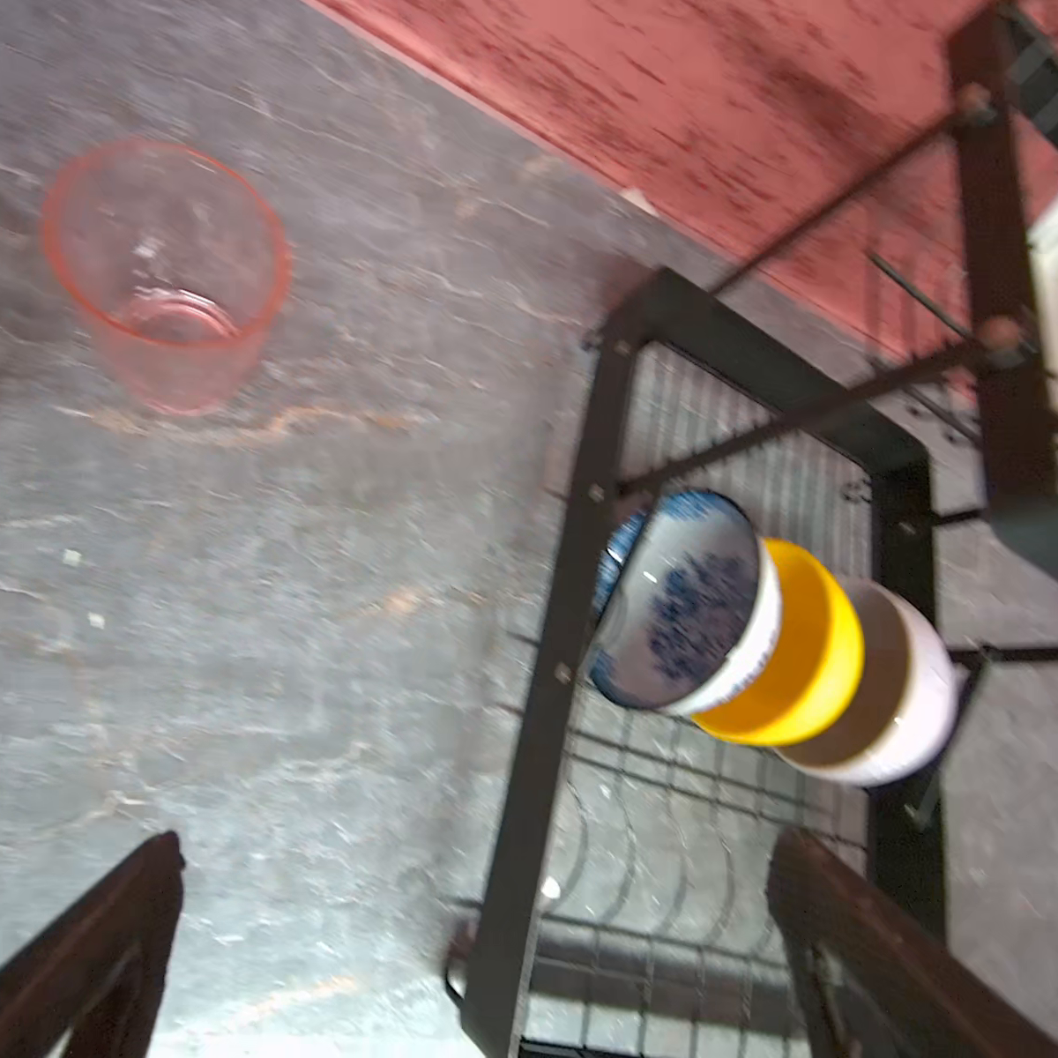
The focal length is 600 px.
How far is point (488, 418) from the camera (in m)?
0.380
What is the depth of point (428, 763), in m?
0.316
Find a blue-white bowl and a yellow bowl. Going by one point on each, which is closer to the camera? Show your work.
Blue-white bowl: at (690, 589), depth ≈ 35.8 cm
Yellow bowl: at (796, 699), depth ≈ 29.7 cm
Depths: 29.7 < 35.8
Closer to the camera: yellow bowl
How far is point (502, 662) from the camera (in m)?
0.346
